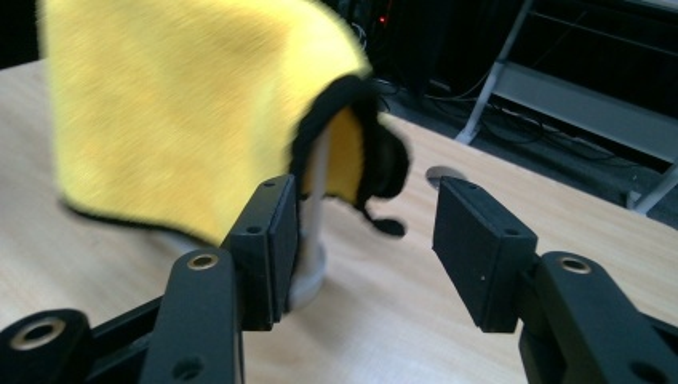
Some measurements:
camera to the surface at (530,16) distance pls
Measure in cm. 130.4 cm
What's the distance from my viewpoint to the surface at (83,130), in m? 0.197 m
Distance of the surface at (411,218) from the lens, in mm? 337 mm
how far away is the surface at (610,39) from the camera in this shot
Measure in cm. 141.4 cm
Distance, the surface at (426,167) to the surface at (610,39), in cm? 155.7 cm
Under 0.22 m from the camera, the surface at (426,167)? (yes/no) no
